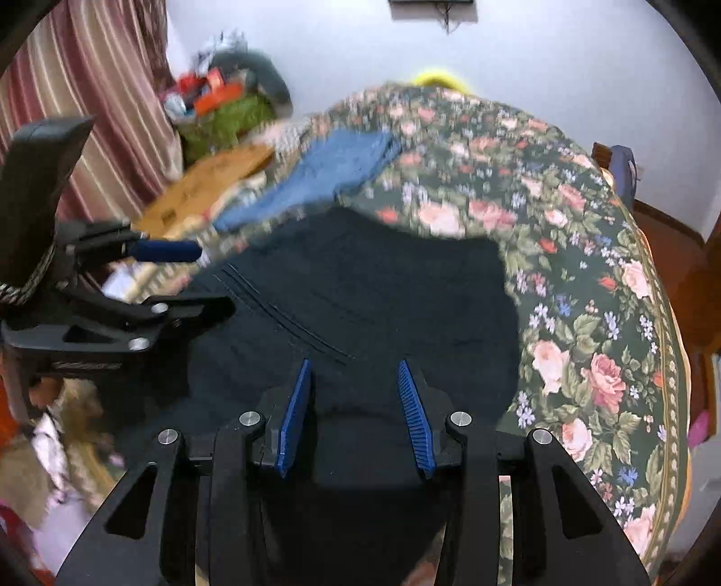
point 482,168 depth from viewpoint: 367 mm.
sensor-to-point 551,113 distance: 914 mm.
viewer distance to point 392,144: 465 mm.
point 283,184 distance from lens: 476 mm.
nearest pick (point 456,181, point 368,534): Point 368,534.
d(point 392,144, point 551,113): 1255 mm.
